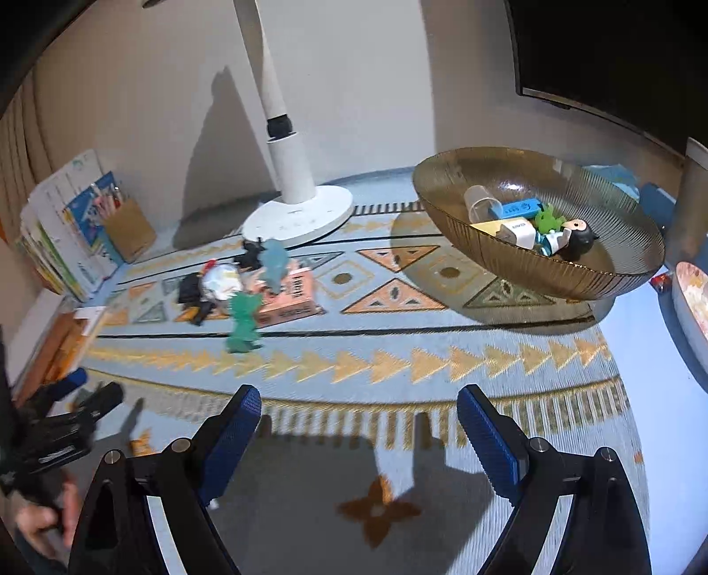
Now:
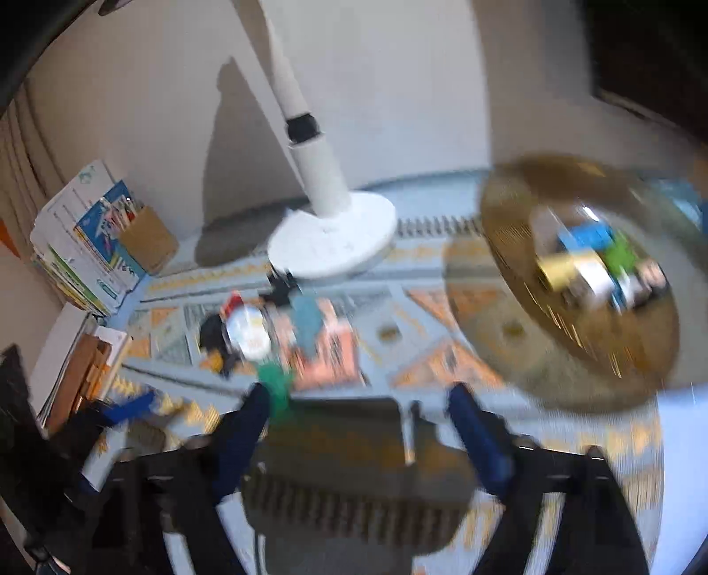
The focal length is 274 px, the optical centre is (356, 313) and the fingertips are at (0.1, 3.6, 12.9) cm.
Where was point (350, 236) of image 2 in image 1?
[313, 215]
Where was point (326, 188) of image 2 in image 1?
[296, 178]
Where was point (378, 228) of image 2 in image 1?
[337, 207]
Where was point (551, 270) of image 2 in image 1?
[483, 227]
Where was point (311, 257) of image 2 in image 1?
[279, 231]
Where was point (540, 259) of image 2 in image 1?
[473, 223]
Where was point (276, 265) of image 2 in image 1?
[249, 238]
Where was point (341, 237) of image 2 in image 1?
[305, 216]
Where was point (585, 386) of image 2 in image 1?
[518, 306]
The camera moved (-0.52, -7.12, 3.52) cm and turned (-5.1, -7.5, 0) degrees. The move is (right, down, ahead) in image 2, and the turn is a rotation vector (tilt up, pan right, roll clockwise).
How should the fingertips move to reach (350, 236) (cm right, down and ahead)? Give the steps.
Match in image 1: (313, 215)
Lens distortion: too large to triangulate
Depth by eye ≈ 28.2 cm
Right of the camera ≈ -0.7 cm
Down from the camera ≈ -8.1 cm
Offset = (right, down, depth) - fingertips = (-0.7, -8.1, 28.2) - (0.1, 3.6, 12.9) = (-0.8, -11.7, 15.3) cm
Between the fingers? no
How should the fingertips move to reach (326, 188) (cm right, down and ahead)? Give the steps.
Match in image 1: (296, 178)
Lens distortion: too large to triangulate
Depth by eye ≈ 28.9 cm
Right of the camera ≈ -3.5 cm
Down from the camera ≈ -14.3 cm
Offset = (right, down, depth) - fingertips = (-3.5, -14.3, 28.9) - (0.1, 3.6, 12.9) = (-3.6, -17.9, 16.0) cm
Between the fingers? no
